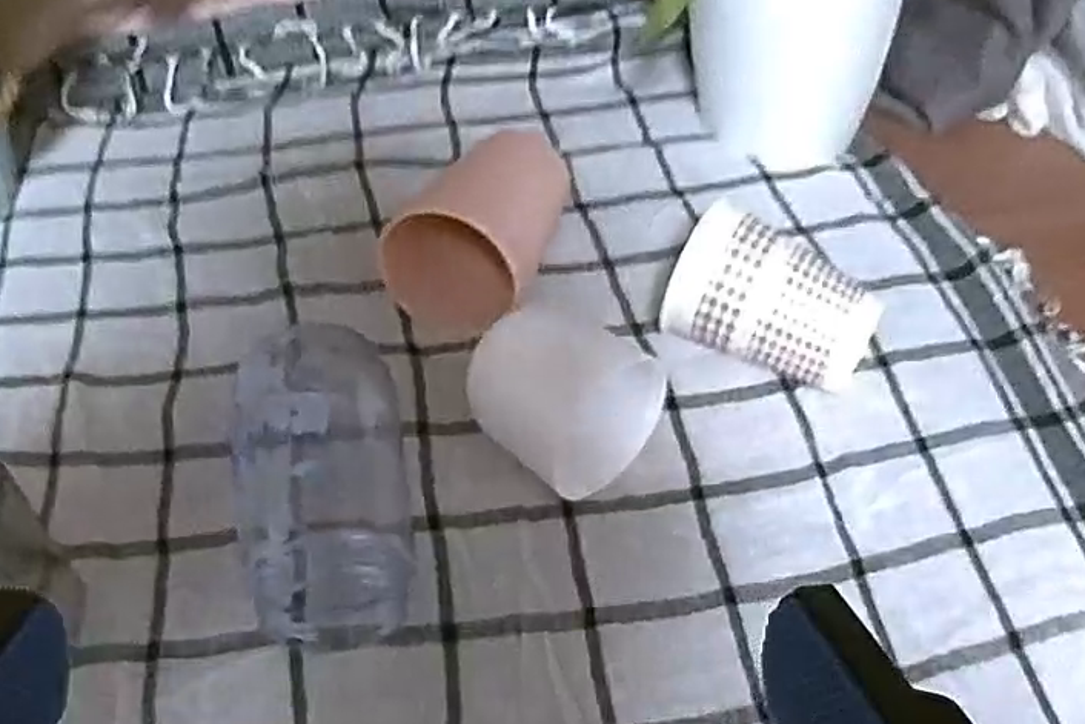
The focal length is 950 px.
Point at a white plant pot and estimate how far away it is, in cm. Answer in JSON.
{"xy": [787, 25], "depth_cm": 47.4}
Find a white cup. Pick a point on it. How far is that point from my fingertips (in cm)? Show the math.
Where the fingertips would meet: at (421, 597), depth ≈ 12.9 cm
White cup: at (566, 398), depth ≈ 35.9 cm
Forward = object depth - fingertip depth = 35.9 - 12.9 = 23.0 cm
Right of the fingertips ≈ 5.7 cm
Down from the fingertips ≈ -1.3 cm
Total distance = sqrt(forward^2 + right^2 + down^2) = sqrt(23.0^2 + 5.7^2 + (-1.3)^2) = 23.7 cm
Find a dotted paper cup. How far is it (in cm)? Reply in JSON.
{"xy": [753, 288], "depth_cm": 40.0}
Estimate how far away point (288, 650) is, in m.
0.35
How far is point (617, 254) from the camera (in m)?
0.50
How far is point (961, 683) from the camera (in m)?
0.30
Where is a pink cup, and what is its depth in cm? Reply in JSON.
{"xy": [497, 199], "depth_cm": 44.4}
